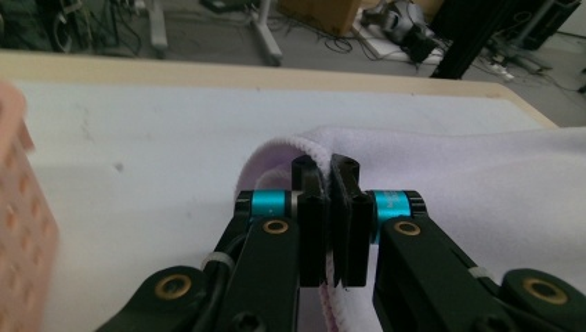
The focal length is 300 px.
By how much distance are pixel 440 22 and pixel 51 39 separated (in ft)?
8.866

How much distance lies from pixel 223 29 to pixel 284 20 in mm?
530

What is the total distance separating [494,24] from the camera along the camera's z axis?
3.524ft

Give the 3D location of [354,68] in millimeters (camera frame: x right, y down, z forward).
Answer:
(383, -610, 1875)

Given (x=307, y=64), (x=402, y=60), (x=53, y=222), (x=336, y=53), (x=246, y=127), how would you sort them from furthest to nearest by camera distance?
(x=402, y=60) → (x=336, y=53) → (x=307, y=64) → (x=246, y=127) → (x=53, y=222)

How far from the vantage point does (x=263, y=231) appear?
7.2 cm

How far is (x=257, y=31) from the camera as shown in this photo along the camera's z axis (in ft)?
5.861

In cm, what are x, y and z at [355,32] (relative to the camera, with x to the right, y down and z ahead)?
(46.6, -99.4, 222.8)

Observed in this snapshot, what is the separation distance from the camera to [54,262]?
14.7 cm

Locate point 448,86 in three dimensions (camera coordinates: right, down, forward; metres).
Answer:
(0.245, -0.126, 0.471)

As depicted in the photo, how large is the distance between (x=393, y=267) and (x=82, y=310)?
5.78 inches

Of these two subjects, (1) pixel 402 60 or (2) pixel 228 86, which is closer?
(2) pixel 228 86

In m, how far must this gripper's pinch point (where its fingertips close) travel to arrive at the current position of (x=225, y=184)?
0.111

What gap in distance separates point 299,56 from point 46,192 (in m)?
1.763

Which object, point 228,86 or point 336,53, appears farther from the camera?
point 336,53

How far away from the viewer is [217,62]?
151.8 cm

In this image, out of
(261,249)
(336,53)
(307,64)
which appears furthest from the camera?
(336,53)

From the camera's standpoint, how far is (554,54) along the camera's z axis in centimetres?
335.8

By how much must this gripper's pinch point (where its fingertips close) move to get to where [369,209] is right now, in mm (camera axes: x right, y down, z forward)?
(10, 4, -35)

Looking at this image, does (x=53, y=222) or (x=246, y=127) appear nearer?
(x=53, y=222)

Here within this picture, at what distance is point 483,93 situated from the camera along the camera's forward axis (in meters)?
0.493

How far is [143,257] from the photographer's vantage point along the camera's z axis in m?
0.161

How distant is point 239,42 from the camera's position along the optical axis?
1.727 meters

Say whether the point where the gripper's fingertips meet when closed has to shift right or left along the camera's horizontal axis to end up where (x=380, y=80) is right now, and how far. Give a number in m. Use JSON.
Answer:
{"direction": "right", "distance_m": 0.109}

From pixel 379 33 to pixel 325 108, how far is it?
90.27 inches

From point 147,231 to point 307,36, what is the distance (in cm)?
206.8

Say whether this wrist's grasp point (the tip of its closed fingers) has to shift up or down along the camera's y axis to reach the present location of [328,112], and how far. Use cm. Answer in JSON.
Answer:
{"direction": "up", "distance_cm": 6.1}
